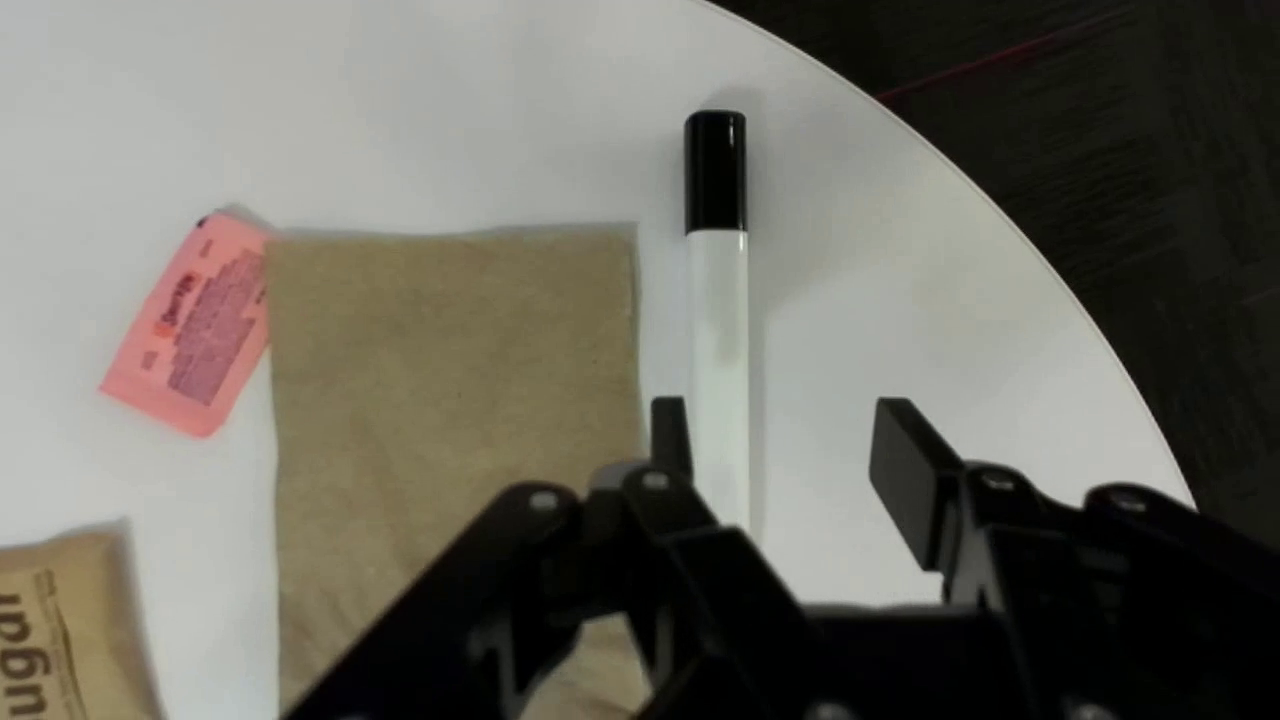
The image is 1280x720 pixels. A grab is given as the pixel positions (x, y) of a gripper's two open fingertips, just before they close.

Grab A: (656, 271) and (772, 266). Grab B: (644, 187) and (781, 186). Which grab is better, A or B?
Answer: B

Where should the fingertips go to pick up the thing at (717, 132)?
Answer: [[649, 180], [776, 183]]

